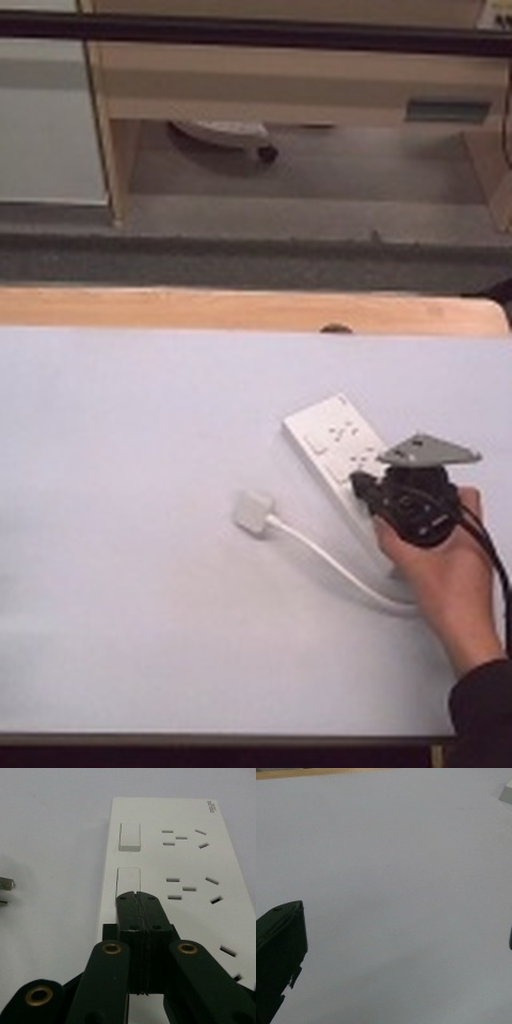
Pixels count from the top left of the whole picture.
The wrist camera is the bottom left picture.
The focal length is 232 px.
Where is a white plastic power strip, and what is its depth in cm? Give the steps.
Position in the image: (172, 869)
Endpoints: (104, 880), (248, 896)
Size in the image = sqrt((248 - 104)**2 + (896 - 880)**2) = 145 px
Real size ~ 8.3 cm
Distance from the camera = focal length * real size / size in the image = 232 * 8.3 / 145 = 13.3 cm
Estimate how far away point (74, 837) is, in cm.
19.7
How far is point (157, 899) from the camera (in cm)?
9.8
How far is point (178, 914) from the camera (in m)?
0.124
